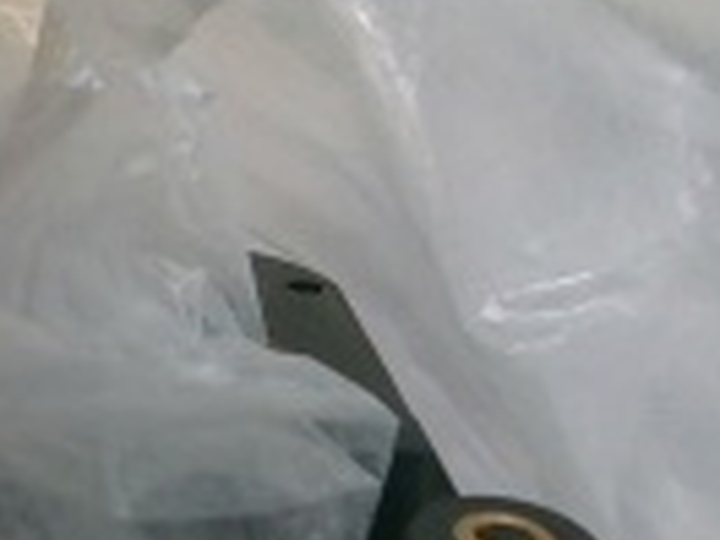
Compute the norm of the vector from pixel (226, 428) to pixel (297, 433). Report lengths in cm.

0.5

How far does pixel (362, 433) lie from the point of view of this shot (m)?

0.084

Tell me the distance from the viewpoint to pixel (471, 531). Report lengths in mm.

77

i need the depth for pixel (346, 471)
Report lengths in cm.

8.1

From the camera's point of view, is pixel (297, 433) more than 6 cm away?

Yes

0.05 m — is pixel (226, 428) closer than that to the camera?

No

